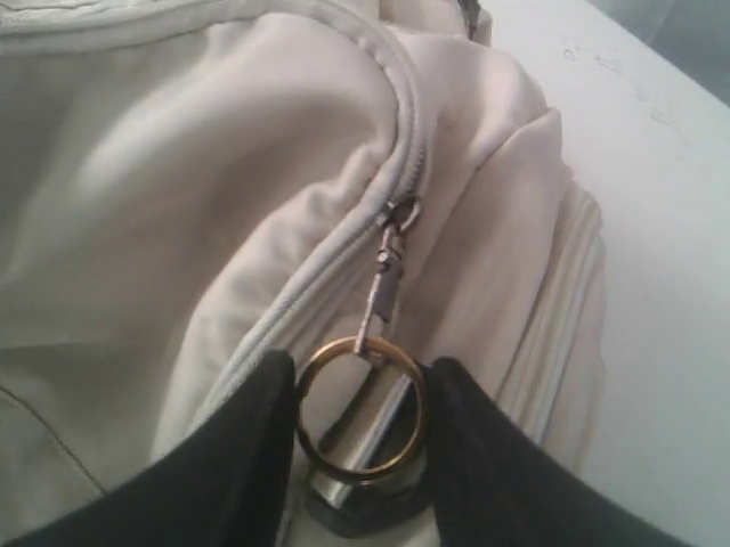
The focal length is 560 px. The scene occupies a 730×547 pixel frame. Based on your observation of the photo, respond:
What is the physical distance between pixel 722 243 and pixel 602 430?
13.4 centimetres

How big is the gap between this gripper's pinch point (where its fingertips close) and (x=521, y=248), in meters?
0.066

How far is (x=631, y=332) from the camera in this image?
1.082 ft

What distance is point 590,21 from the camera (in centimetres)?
38.7

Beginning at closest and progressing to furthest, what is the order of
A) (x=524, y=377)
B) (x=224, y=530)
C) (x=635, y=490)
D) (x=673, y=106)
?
(x=224, y=530), (x=524, y=377), (x=635, y=490), (x=673, y=106)

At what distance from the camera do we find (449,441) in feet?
0.289

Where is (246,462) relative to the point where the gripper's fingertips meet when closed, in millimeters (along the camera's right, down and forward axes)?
(-14, -4, -47)

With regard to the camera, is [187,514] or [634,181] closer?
[187,514]

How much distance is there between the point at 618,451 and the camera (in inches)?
12.34

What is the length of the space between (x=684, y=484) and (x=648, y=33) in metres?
0.332

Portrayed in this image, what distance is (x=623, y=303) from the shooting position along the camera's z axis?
33.4 centimetres

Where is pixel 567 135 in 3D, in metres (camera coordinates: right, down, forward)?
(0.132, -0.074, 0.366)

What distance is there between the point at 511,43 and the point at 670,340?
0.216 metres

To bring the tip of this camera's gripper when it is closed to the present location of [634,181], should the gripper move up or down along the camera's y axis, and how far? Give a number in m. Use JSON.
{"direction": "up", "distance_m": 0.074}

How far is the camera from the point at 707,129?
14.13 inches

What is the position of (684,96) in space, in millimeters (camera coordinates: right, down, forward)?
(208, -99, 366)

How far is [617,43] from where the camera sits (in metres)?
0.381

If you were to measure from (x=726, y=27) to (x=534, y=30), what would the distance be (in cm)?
14.4

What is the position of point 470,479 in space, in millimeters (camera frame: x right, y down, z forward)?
(14, 31, 76)

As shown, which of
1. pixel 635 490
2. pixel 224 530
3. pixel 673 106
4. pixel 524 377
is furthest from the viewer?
pixel 673 106

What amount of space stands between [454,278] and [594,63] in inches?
11.31

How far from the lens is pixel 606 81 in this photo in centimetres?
37.4

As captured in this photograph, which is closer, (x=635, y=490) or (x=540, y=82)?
(x=635, y=490)

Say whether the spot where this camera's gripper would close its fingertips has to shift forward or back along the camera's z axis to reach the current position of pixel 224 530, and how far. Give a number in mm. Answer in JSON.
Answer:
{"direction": "back", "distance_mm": 60}

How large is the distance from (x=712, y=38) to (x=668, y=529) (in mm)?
340

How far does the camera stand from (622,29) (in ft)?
1.258
